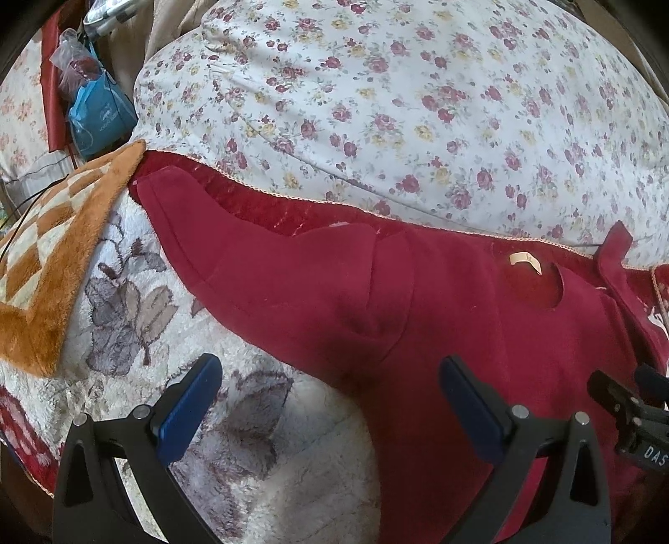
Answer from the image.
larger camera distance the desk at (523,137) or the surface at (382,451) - not visible
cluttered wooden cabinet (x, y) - not in frame
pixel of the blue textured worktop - not found
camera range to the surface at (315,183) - 14.0 inches
